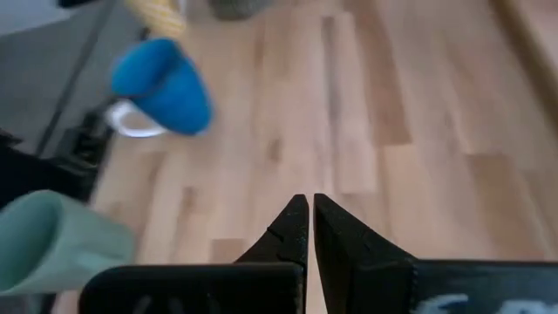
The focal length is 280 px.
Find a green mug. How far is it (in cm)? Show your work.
Location: (63, 243)
Opposite edges: (67, 197), (67, 290)
Size in pixels = 290 - 197 = 93 px
Actual size ≈ 8.2 cm
Depth = focal length · actual size / size in pixels = 280 · 8.2 / 93 = 24.7 cm
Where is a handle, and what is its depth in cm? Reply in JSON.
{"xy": [123, 108], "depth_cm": 31.4}
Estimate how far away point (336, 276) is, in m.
0.07
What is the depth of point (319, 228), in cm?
8.7
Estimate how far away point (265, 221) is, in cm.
29.9
